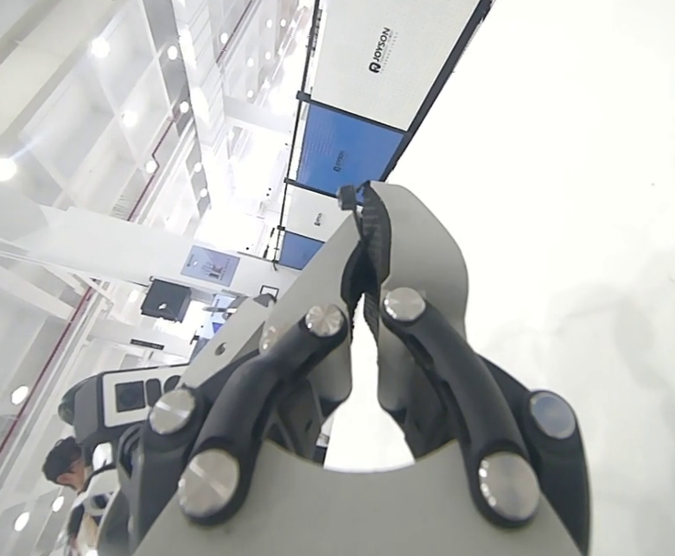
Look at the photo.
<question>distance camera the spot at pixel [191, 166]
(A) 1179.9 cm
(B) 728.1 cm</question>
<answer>B</answer>
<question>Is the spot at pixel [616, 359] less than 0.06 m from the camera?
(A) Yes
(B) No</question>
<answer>B</answer>
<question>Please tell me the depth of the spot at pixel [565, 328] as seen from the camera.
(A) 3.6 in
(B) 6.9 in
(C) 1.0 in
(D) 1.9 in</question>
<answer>B</answer>
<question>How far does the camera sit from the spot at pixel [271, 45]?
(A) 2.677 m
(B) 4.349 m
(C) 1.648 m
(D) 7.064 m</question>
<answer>D</answer>
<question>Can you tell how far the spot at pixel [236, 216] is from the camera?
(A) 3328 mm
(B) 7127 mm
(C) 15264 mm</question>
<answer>B</answer>
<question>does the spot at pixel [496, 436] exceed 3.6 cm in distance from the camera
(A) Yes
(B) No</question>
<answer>A</answer>
